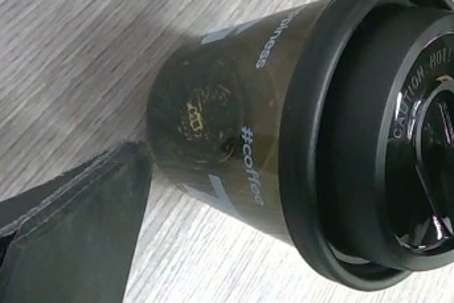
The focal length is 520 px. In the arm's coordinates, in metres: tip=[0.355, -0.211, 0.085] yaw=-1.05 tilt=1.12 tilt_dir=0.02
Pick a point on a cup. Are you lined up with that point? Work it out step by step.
Cup: pixel (302, 118)
Spot straight below the gripper: (294, 152)
Offset right in the picture ~ -0.022 m
Offset up in the picture ~ 0.010 m
Picture right, in the arm's axes = (cos(yaw), sin(yaw)) = (cos(-1.05), sin(-1.05)) = (0.498, -0.867)
Picture up, in the arm's axes = (-sin(yaw), cos(yaw)) = (0.867, 0.498)
Move = offset right * picture right + offset up * picture up = -0.022 * (0.498, -0.867) + 0.010 * (0.867, 0.498) = (-0.002, 0.024) m
New position = tip + move = (0.355, -0.211) + (-0.002, 0.024) = (0.353, -0.187) m
Distance to move = sqrt((-0.002)**2 + 0.024**2) = 0.024 m
Lined up (within 0.02 m)? 0.024 >= 0.02, so no
